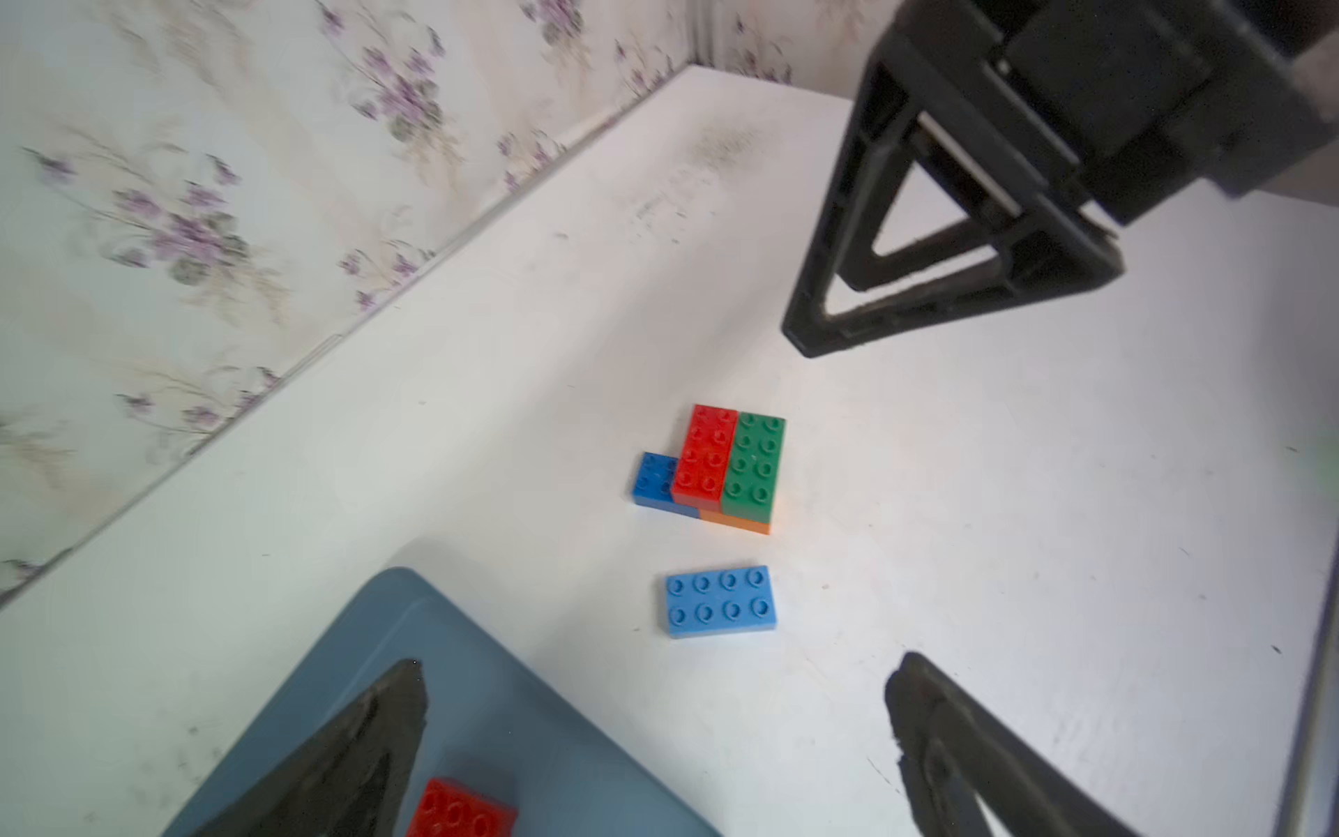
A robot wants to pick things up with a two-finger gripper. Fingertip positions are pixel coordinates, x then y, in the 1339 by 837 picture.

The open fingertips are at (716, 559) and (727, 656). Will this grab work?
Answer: Yes

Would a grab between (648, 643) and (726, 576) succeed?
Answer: No

